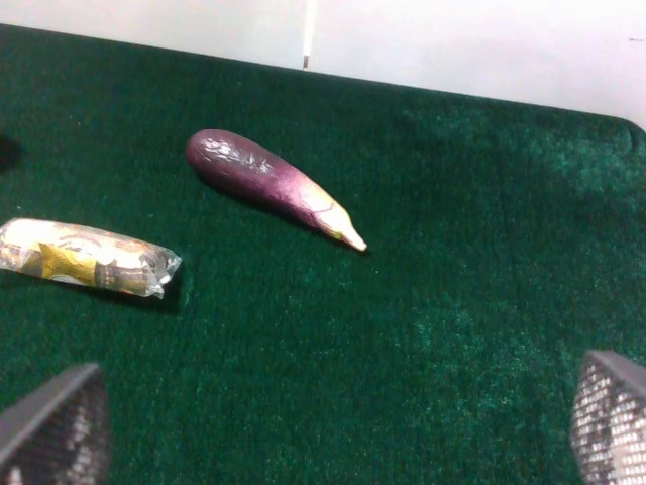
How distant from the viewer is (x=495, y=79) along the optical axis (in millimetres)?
674

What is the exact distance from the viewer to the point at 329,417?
1.318 ft

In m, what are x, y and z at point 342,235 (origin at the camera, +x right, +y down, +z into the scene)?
(0.014, -0.006, 0.498)

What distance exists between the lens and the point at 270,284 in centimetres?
46.8

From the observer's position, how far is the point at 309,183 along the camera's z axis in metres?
0.512

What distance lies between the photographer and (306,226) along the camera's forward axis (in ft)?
1.682

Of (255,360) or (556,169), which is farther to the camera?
(556,169)

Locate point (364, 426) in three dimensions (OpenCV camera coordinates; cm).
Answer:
(2.6, 11.9, 40.1)

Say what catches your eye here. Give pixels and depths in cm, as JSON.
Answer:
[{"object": "wrapped yellow packet", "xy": [86, 258], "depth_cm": 42.7}]

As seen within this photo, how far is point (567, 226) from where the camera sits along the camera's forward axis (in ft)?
1.818

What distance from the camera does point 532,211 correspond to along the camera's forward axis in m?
0.562

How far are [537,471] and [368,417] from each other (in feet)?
0.366

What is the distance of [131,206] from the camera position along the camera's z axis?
19.84 inches

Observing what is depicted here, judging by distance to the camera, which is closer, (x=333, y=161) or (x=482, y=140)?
(x=333, y=161)

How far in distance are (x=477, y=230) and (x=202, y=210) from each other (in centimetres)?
23.7

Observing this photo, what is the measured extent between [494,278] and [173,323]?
0.255 m

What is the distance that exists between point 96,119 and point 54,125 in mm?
36

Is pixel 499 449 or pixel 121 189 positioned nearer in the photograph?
pixel 499 449
